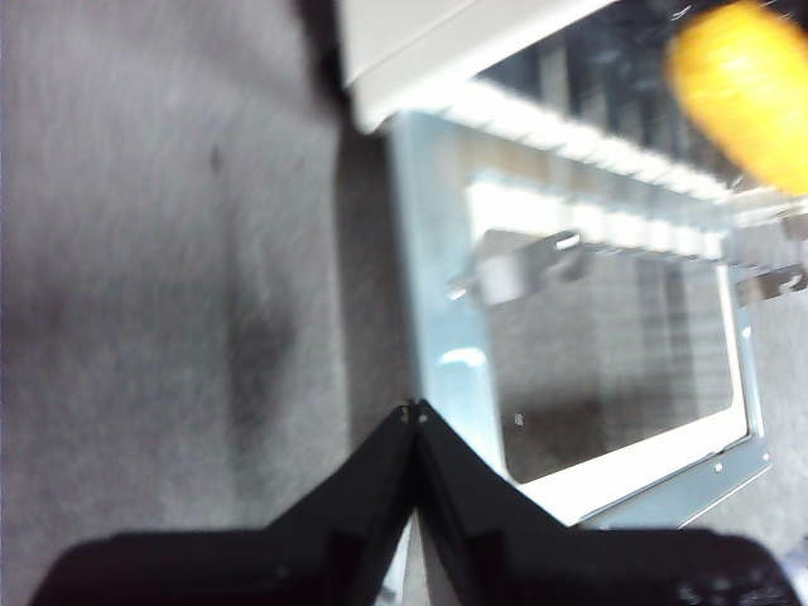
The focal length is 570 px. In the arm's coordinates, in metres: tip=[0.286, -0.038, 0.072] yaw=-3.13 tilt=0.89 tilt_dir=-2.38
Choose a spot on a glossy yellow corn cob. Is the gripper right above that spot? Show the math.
Glossy yellow corn cob: pixel (739, 57)
Where the gripper would land: (259, 435)
Error right in the picture ≈ 0.112 m
Error up in the picture ≈ 0.123 m
Picture right, in the arm's axes = (cos(yaw), sin(yaw)) = (cos(-3.13), sin(-3.13)) = (-1.000, -0.012)
Picture up, in the arm's axes = (-sin(yaw), cos(yaw)) = (0.012, -1.000)
Move = error right × picture right + error up × picture up = 0.112 × (-1.000, -0.012) + 0.123 × (0.012, -1.000) = (-0.111, -0.124) m
Goal = tip + move = (0.286, -0.038) + (-0.111, -0.124) = (0.175, -0.162) m
Distance to move = √((-0.111)² + (-0.124)²) = 0.166 m
Lined up (within 0.02 m)? 0.166 ≥ 0.02, so no
